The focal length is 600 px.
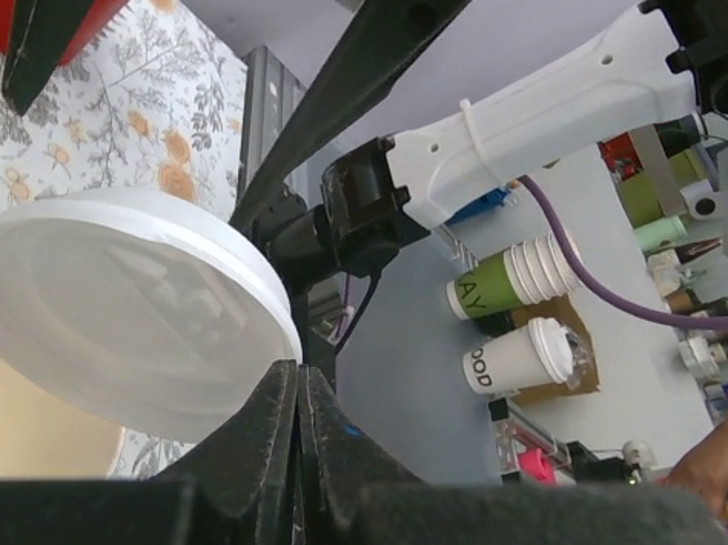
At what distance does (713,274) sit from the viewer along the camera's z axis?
8.311ft

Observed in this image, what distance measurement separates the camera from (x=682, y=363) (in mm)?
2267

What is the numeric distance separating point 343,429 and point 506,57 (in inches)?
28.56

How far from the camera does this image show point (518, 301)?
869 millimetres

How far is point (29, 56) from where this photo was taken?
15.7 centimetres

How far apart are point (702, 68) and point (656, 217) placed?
2518 millimetres

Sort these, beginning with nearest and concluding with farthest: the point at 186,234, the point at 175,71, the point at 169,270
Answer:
1. the point at 186,234
2. the point at 169,270
3. the point at 175,71

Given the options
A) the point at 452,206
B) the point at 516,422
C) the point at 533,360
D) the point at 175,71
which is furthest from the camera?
the point at 516,422

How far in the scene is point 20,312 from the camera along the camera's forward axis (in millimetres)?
150

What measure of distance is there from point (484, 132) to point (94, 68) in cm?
29.4

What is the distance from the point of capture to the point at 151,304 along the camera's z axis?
0.502 ft

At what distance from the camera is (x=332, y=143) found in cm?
76.8

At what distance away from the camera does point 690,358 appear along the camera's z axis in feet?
7.38

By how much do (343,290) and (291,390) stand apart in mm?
520

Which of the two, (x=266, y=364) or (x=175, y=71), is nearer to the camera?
(x=266, y=364)

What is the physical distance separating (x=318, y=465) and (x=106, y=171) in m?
0.39

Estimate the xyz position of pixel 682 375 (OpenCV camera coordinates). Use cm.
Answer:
(113.9, 37.3, 225.5)

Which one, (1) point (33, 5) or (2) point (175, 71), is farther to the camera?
(2) point (175, 71)

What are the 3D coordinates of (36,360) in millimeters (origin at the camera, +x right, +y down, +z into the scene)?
(-93, 25, 161)

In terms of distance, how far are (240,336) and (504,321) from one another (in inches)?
34.29

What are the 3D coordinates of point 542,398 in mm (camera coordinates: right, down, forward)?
(682, 486, 2365)

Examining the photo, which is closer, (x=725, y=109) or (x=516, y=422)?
(x=725, y=109)

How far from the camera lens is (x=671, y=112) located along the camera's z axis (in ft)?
1.32
